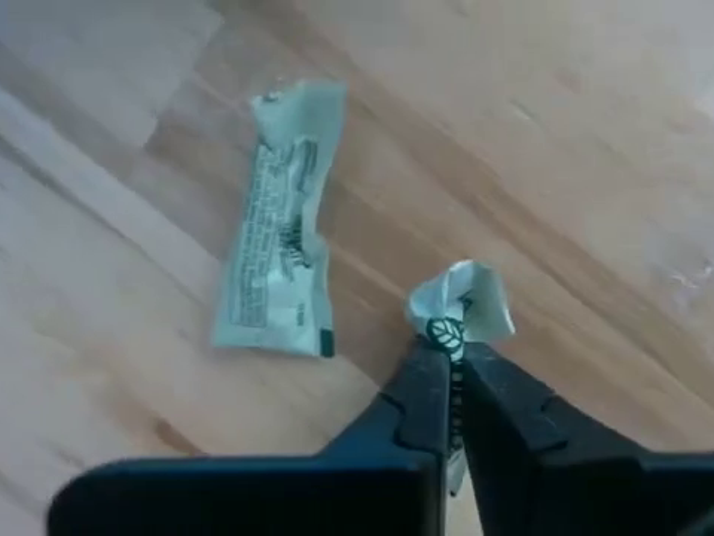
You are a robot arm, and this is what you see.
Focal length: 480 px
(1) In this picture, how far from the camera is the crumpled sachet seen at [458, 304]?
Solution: Estimated at 4 in.
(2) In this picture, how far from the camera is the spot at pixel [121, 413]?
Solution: Estimated at 5 in.
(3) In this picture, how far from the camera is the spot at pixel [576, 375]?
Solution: Estimated at 4 in.
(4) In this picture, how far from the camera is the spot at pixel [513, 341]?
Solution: Estimated at 4 in.
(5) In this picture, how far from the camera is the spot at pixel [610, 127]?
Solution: Estimated at 4 in.
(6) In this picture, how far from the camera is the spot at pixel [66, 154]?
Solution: Estimated at 5 in.
